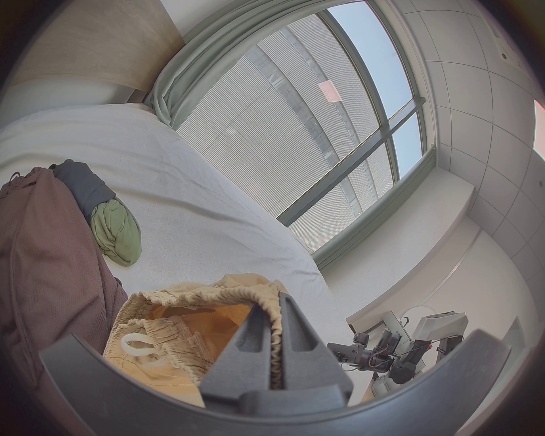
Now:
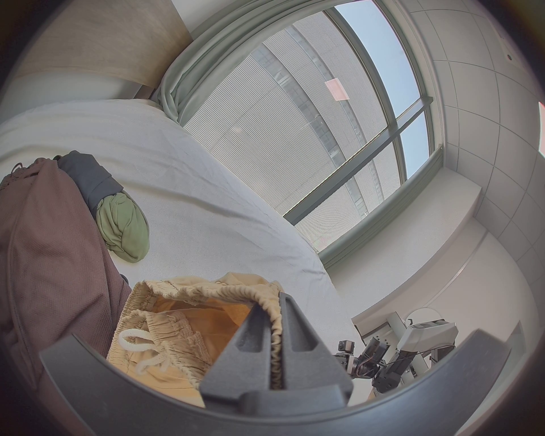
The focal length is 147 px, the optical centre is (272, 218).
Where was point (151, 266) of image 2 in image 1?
[143, 270]
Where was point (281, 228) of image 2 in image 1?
[274, 229]
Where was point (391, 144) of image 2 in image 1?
[383, 144]
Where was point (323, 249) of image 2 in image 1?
[316, 250]
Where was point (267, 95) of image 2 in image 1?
[259, 98]
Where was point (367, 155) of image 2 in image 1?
[360, 155]
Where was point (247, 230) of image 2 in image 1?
[239, 233]
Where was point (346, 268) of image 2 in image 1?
[340, 268]
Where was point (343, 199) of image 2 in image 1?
[336, 200]
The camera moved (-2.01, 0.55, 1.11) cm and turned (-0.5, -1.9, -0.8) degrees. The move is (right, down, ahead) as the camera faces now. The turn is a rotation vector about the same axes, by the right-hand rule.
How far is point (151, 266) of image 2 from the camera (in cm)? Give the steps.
Match in image 1: (143, 270)
Lens distortion: too large to triangulate
Estimated depth ≈ 21.4 cm
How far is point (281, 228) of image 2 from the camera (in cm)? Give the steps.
Match in image 1: (274, 229)
Lens distortion: small
With the camera's turn undone = (274, 229) rotated by (0.5, 1.9, 0.8) degrees = (279, 228)
Shift in x = 279 - 281 = -2 px, too small to triangulate
Estimated depth ≈ 111.4 cm
